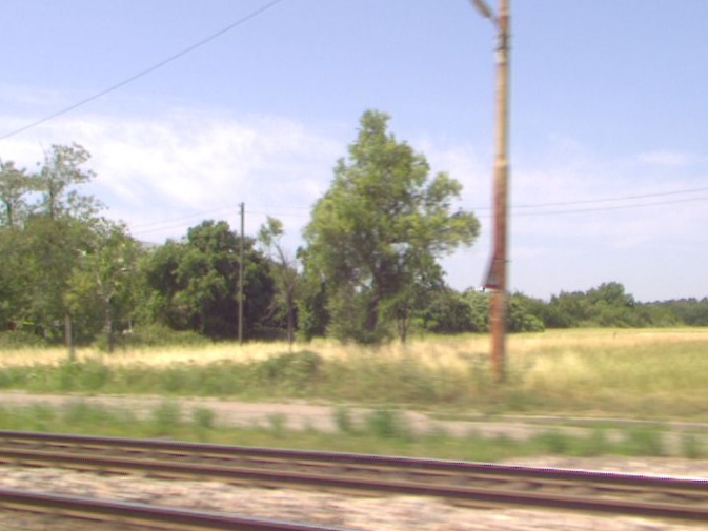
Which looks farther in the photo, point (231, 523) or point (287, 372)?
point (287, 372)

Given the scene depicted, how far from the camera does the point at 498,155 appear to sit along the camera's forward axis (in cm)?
2115

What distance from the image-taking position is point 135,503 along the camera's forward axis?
890 centimetres

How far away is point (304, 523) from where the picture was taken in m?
7.40

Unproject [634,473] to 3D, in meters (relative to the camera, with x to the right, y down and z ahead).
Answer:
(2.85, 2.03, 10.27)

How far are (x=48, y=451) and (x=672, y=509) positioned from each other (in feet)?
27.1

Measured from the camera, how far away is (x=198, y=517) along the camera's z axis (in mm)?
7759

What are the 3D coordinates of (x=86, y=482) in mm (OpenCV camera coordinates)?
(-2477, 1939, 9544)

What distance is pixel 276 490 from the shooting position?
8.61 meters

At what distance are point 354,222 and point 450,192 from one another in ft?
15.7

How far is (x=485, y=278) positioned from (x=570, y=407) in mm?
3127

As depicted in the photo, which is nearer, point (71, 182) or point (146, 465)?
point (146, 465)

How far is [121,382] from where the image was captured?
25485 mm

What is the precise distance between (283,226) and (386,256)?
43.0 feet

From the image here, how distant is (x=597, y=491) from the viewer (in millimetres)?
9523

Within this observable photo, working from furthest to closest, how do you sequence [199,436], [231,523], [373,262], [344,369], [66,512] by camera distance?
1. [373,262]
2. [344,369]
3. [199,436]
4. [66,512]
5. [231,523]

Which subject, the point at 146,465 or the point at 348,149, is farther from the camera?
the point at 348,149

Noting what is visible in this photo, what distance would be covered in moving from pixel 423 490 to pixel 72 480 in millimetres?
3357

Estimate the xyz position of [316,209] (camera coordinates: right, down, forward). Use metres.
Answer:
(-1.66, -2.33, 45.73)

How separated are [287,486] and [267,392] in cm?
1297

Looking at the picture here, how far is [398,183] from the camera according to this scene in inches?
1695

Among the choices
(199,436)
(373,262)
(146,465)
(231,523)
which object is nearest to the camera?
(231,523)

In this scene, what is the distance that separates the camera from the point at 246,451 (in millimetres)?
12041
